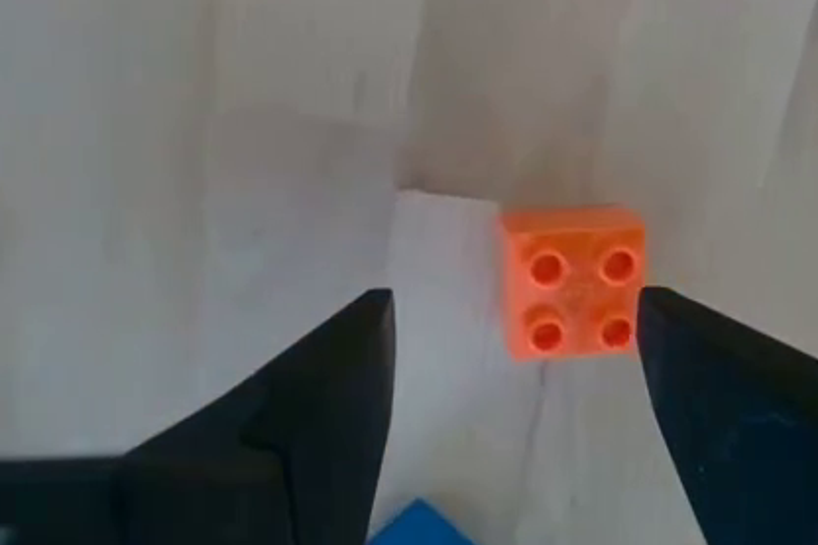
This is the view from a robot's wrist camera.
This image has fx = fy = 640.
would 0.015 m of forward travel leave the gripper short of the orange-red block at [571, 246]
Answer yes or no.
yes
can u tell if the orange-red block at [571, 246] is left or right of gripper
right
How far off is the blue block at [419, 544] from the fingertips in each gripper direction? [meters]
left 0.019 m / down 0.092 m / forward 0.038 m
